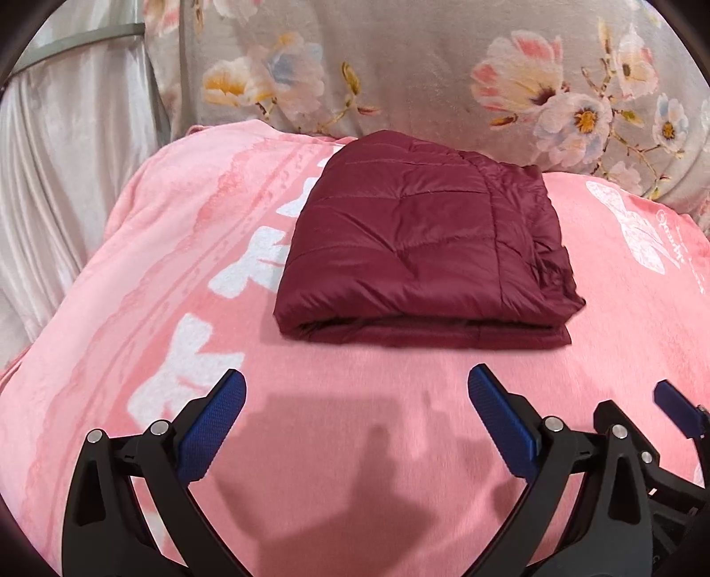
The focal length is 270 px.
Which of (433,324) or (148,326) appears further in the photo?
(148,326)

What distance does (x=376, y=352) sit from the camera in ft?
0.66

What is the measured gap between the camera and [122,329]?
0.717ft

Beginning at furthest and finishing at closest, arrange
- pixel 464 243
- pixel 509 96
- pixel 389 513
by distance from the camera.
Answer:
1. pixel 509 96
2. pixel 464 243
3. pixel 389 513

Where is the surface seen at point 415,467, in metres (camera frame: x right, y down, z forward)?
(0.037, 0.110, 0.137)

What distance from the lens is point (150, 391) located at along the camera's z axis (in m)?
0.17

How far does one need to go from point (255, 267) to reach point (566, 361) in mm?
316

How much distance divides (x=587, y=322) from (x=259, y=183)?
0.48 m

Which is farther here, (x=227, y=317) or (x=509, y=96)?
(x=509, y=96)

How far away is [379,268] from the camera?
0.17 meters

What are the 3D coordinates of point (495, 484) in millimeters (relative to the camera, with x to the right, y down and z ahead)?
(88, 124, 119)

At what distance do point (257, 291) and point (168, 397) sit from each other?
0.434ft

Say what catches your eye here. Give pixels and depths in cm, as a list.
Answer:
- pink blanket (133,275): 28.4 cm

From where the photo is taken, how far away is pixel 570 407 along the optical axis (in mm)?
144

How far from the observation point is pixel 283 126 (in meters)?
0.53

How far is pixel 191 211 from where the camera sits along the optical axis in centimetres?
35.9

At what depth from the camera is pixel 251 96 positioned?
0.45m

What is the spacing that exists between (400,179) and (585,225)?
1.062ft
